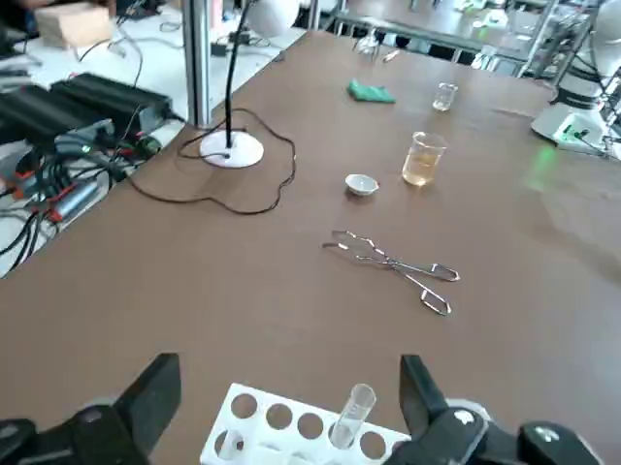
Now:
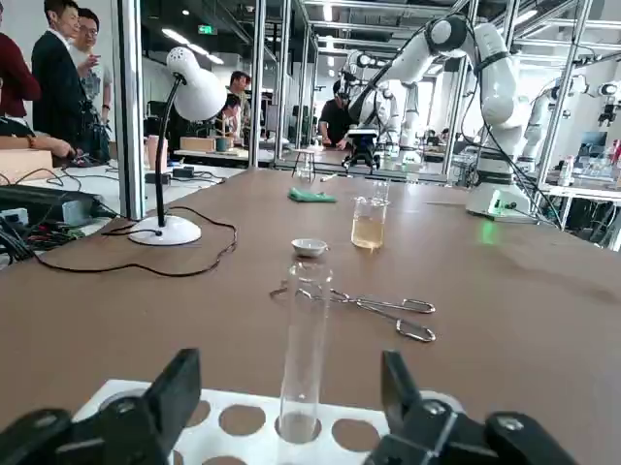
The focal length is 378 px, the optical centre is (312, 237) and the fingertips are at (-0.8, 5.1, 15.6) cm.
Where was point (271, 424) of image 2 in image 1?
[325, 430]
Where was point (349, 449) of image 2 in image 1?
[369, 457]
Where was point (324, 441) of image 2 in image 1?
[355, 448]
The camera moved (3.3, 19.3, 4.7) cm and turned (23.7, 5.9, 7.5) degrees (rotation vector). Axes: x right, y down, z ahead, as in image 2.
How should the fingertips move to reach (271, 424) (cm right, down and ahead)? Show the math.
Match in image 1: (325, 430)
Lens distortion: small
With the camera's turn undone = (325, 430) rotated by (-23.7, -5.9, -7.5) degrees = (331, 696)
Shift in y = 696 - 424 = 272 px
Pixels from centre = 696 - 237 = 459 px
Depth = (focal length × move down - pixels from centre × move ahead) / shift = (378 × 19.3 - 459 × 4.7) / 272 = (7295.4 - 2157.3) / 272 = 5138.1 / 272 = 18.9 cm
Right of the camera ≈ -2.1 cm
Down from the camera ≈ 9.5 cm
Offset = (right, down, depth) - fingertips = (-2.1, 9.5, 18.9) - (-0.8, 5.1, 15.6) = (-1.3, 4.4, 3.3) cm
Between the fingers? no
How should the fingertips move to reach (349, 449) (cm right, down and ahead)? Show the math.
Match in image 1: (369, 457)
Lens distortion: small
With the camera's turn undone = (369, 457) rotated by (-23.7, -5.9, -7.5) degrees = (399, 733)
Shift in y = 733 - 449 = 284 px
Pixels from centre = 733 - 237 = 496 px
Depth = (focal length × move down - pixels from centre × move ahead) / shift = (378 × 19.3 - 496 × 4.7) / 284 = (7295.4 - 2331.2) / 284 = 4964.2 / 284 = 17.5 cm
Right of the camera = (x - centre x) × depth / focal length = (349 - 312) × 17.5 / 378 = 1.7 cm
Down from the camera = (y - centre y) × depth / focal length = (449 - 237) × 17.5 / 378 = 9.8 cm
Offset = (right, down, depth) - fingertips = (1.7, 9.8, 17.5) - (-0.8, 5.1, 15.6) = (2.5, 4.7, 1.9) cm
Between the fingers? no
